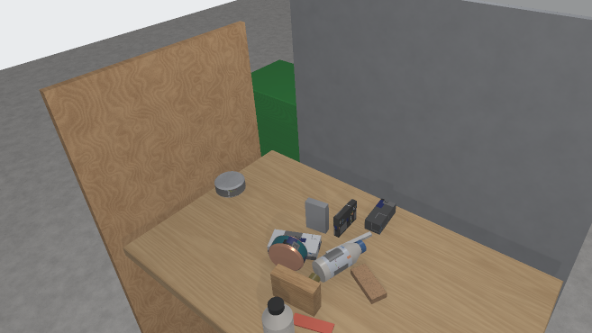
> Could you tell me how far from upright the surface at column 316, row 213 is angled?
Roughly 0 degrees.
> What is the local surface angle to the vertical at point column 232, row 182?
Roughly 89 degrees.
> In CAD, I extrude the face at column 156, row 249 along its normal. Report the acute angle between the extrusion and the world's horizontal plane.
Roughly 90 degrees.
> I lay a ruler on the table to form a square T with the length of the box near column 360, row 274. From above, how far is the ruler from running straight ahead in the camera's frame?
Roughly 67 degrees.
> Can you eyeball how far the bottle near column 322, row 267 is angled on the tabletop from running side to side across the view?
Roughly 33 degrees.
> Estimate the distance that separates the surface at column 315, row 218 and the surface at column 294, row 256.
Roughly 0.144 meters.
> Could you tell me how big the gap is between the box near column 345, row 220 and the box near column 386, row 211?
Roughly 0.035 meters.
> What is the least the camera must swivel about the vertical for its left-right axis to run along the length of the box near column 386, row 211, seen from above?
Roughly 55 degrees.
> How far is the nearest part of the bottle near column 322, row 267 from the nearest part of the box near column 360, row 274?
Roughly 0.007 meters.
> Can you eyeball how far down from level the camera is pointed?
Roughly 36 degrees.
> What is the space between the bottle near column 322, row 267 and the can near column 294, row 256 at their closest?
Roughly 0.016 meters.
